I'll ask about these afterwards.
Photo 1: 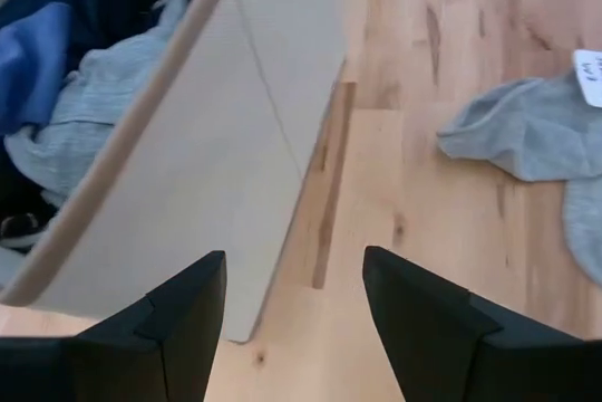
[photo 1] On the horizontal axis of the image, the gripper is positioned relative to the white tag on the left.
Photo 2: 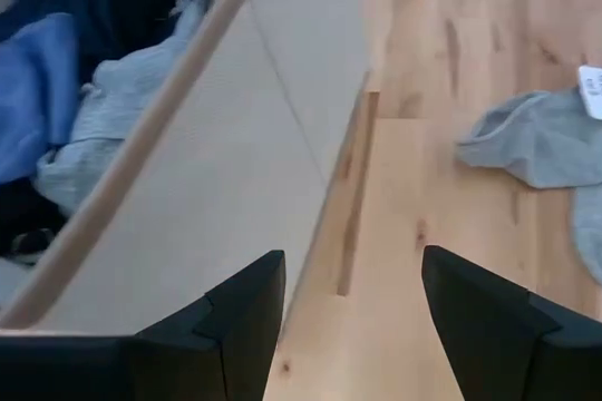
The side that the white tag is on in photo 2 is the right.
